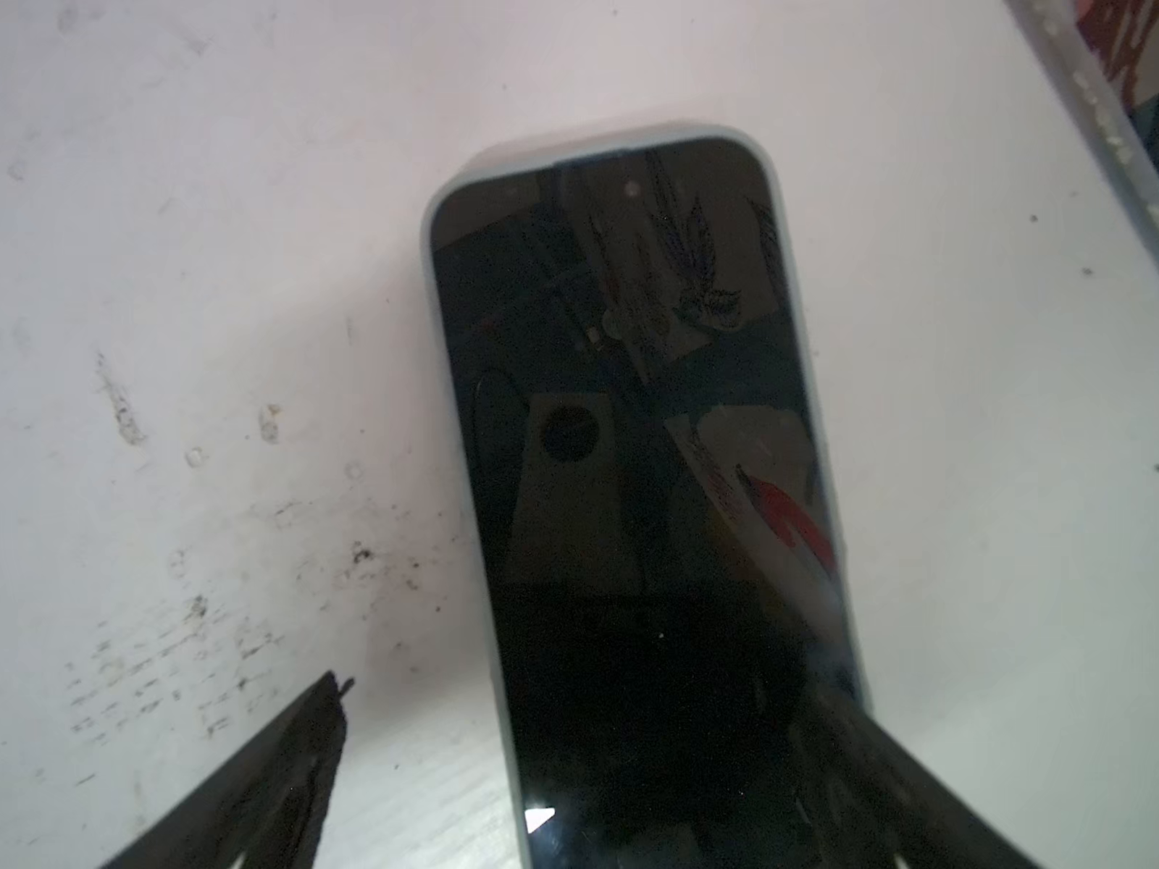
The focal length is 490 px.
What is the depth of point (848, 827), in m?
0.080
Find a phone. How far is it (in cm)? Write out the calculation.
Location: (620, 312)
Edges: (481, 540), (830, 484)
Apparent size = √((830 − 481)² + (540 − 484)²) = 353 px
Real size ≈ 7.2 cm
Depth = focal length × real size ÷ apparent size = 490 × 7.2 ÷ 353 = 10.0 cm
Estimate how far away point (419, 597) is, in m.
0.108
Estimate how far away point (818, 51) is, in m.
0.113
